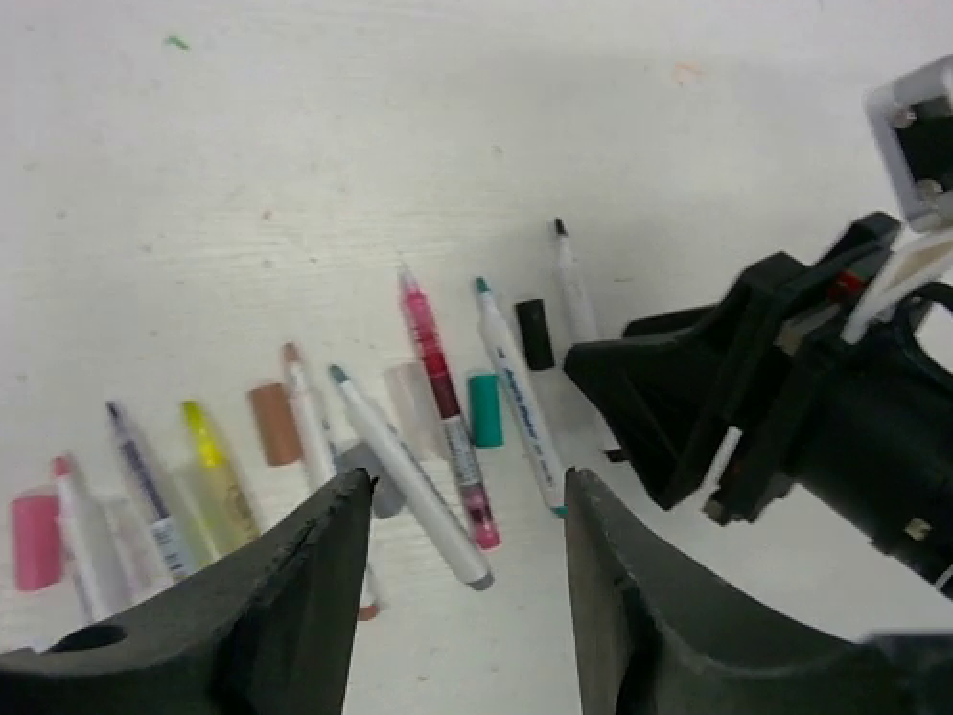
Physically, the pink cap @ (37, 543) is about 3.3 cm in length.
